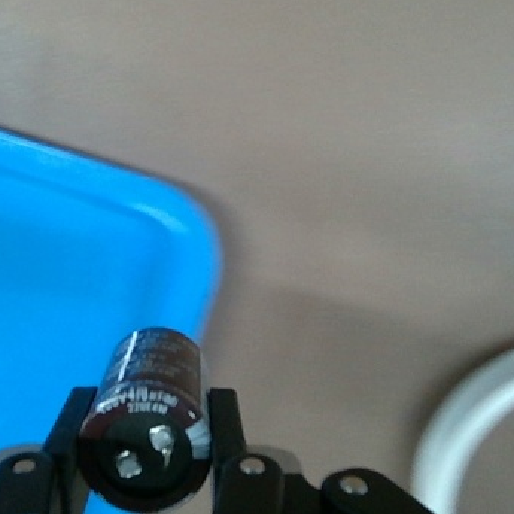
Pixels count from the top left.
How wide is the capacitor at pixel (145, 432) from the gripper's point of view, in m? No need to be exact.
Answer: 0.03 metres
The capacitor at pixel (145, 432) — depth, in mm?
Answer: 132 millimetres
